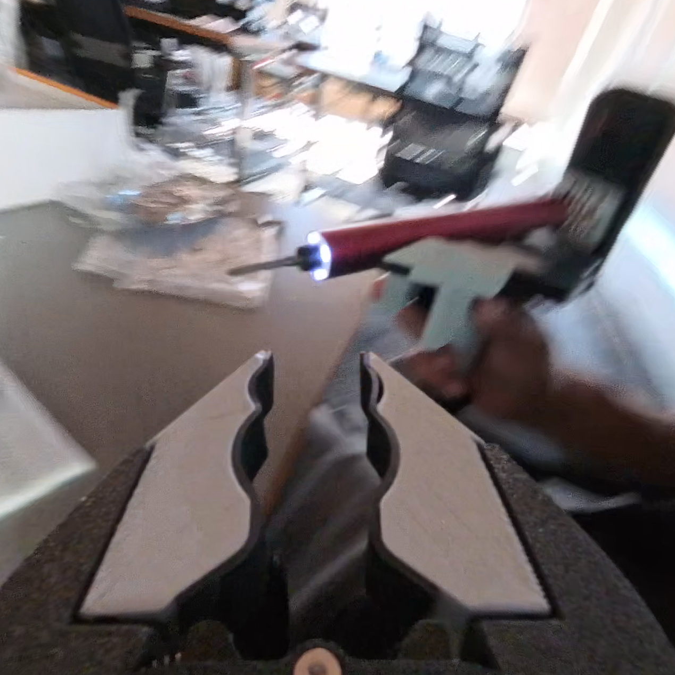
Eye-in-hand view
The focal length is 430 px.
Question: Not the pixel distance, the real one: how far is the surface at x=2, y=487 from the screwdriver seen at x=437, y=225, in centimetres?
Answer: About 25.1 cm.

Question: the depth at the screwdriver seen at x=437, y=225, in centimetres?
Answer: About 21.2 cm.

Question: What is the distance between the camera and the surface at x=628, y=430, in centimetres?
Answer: About 30.4 cm.

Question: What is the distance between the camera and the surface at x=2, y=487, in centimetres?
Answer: About 20.3 cm.

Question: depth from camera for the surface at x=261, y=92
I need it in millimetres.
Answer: About 4877 mm.

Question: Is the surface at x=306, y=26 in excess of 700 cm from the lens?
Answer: No.

